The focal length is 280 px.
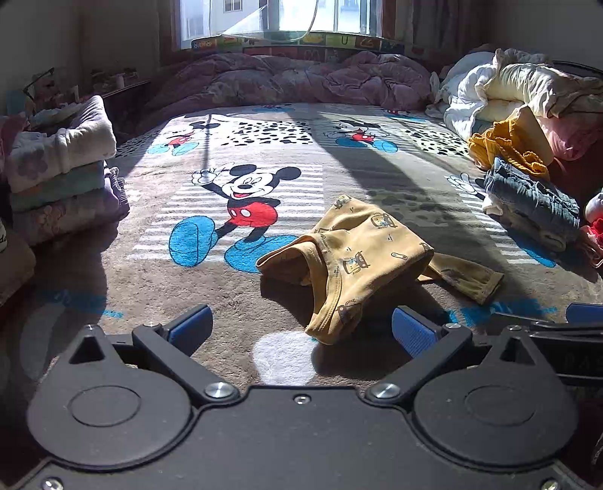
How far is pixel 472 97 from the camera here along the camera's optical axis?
2.830 feet

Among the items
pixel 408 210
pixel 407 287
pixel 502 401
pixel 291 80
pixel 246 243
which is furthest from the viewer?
pixel 291 80

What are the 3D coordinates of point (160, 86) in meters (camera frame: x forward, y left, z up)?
(1.410, 0.907, 0.992)

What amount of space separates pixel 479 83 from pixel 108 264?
1158 millimetres

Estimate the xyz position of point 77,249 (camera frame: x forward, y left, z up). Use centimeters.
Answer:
(36.4, 38.7, -1.1)

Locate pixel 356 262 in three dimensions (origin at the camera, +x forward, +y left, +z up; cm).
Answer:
(30.2, -5.8, -2.1)

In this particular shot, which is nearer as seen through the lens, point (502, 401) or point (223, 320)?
point (502, 401)

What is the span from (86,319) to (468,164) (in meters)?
0.919

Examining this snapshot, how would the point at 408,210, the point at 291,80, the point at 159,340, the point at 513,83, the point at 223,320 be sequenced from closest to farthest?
the point at 159,340 → the point at 223,320 → the point at 408,210 → the point at 513,83 → the point at 291,80

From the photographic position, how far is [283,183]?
53.6 centimetres

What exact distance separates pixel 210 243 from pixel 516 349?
38.0cm

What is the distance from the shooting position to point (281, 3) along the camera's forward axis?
4.105 feet

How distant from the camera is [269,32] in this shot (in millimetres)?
1324

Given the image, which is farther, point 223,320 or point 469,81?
point 469,81

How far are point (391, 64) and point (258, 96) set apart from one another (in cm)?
75.9

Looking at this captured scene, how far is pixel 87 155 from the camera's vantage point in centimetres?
33.3

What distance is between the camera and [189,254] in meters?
0.366

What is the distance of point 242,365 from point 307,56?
171.8cm

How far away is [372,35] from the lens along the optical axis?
1.381m

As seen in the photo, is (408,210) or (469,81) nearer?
(408,210)

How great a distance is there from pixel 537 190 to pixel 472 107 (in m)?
0.658

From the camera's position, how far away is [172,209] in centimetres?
46.5

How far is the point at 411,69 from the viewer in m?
1.244
